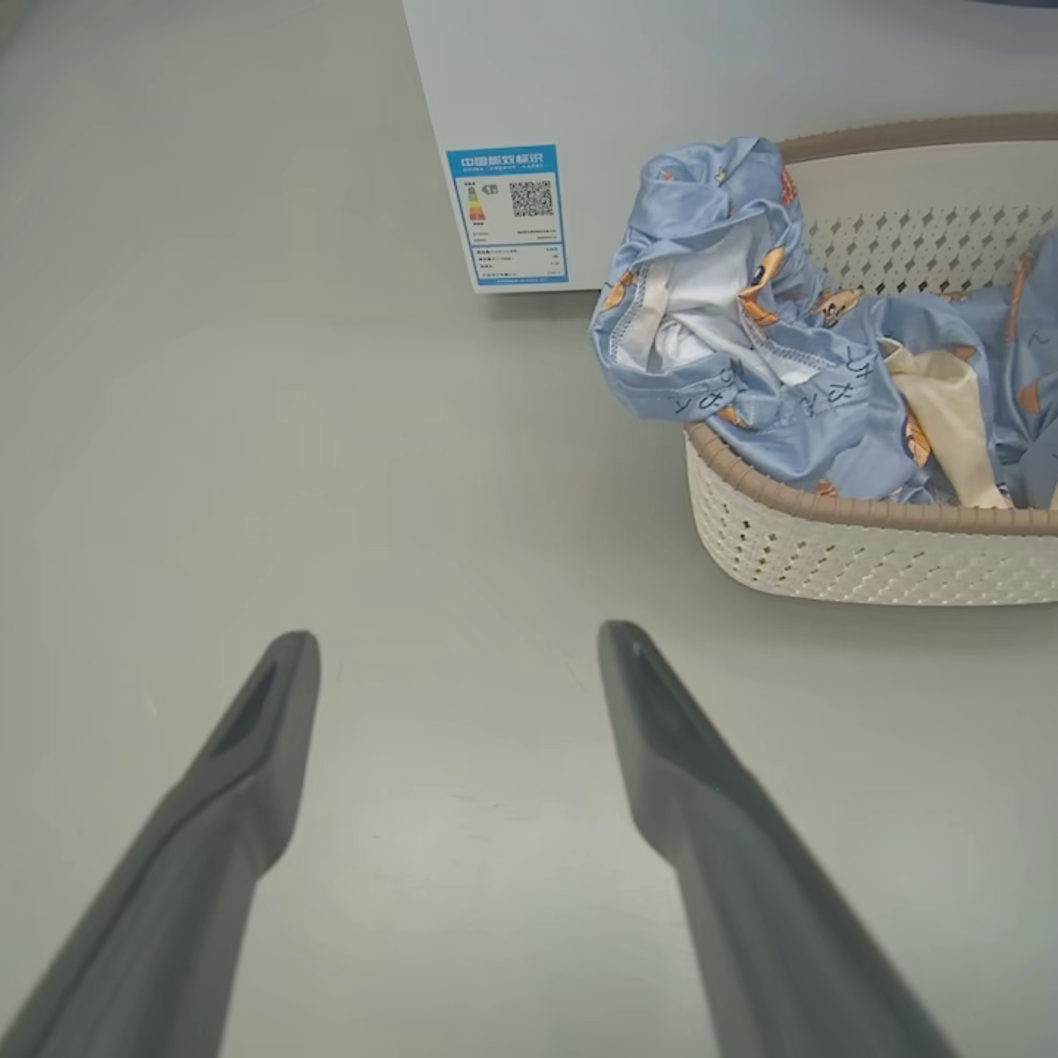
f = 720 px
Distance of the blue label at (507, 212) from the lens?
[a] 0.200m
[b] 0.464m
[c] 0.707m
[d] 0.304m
[b] 0.464m
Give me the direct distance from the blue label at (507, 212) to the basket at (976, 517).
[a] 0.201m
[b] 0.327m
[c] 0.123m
[b] 0.327m
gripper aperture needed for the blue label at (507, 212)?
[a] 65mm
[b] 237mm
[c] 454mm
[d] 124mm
[a] 65mm
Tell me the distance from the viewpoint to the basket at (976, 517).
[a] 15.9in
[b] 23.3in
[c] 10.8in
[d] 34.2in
[c] 10.8in
